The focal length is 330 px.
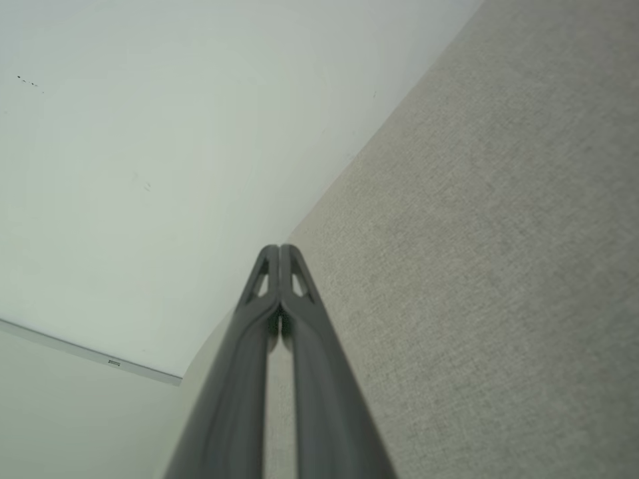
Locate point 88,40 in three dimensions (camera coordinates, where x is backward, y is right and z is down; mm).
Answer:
(-459, -366, -319)

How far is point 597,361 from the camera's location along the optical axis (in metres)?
0.141

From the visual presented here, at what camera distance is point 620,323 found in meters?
0.140

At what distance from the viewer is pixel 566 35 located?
22.4 centimetres

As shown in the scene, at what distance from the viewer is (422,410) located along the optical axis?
189 millimetres

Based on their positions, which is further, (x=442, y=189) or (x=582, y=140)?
(x=442, y=189)

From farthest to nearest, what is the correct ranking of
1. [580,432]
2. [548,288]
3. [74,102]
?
[74,102]
[548,288]
[580,432]

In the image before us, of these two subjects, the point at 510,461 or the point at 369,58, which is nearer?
the point at 510,461

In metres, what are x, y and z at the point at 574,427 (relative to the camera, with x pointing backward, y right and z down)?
(-0.138, 0.101, 0.075)

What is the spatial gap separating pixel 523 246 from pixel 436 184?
92 millimetres

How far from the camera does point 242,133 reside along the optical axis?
574 millimetres

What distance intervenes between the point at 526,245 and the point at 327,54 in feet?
1.481

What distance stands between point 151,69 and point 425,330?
55.7cm

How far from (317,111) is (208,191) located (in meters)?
0.264

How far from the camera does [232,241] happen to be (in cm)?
71.6

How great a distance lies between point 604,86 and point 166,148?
1.960 ft

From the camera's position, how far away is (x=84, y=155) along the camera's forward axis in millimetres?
564

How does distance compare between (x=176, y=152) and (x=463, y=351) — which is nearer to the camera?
(x=463, y=351)

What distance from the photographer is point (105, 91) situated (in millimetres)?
506

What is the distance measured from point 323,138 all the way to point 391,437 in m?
0.497

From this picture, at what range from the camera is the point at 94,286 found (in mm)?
775

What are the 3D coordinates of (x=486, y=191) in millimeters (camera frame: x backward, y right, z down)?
(-220, 105, -31)

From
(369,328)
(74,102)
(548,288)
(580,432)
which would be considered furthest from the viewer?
(74,102)
